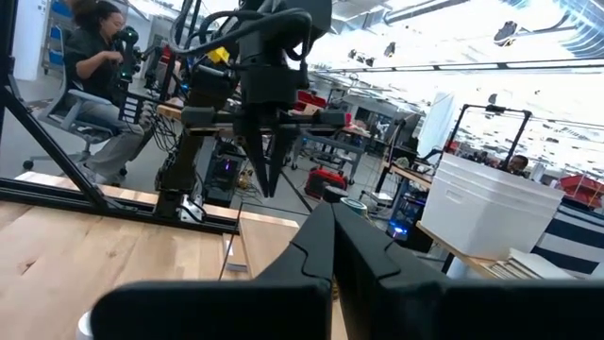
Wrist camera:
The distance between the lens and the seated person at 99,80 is two hundred twenty centimetres.
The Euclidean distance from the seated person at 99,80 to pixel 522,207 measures two hundred sixty-two centimetres.
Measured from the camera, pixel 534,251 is one hundred twenty-one centimetres away.
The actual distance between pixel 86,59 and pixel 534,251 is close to two hundred eighty-four centimetres.
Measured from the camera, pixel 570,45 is three hundred twenty-three centimetres away.
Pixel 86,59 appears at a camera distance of two hundred fourteen centimetres.
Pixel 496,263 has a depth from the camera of one hundred four centimetres.
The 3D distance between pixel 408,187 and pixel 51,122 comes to three hundred forty-five centimetres.
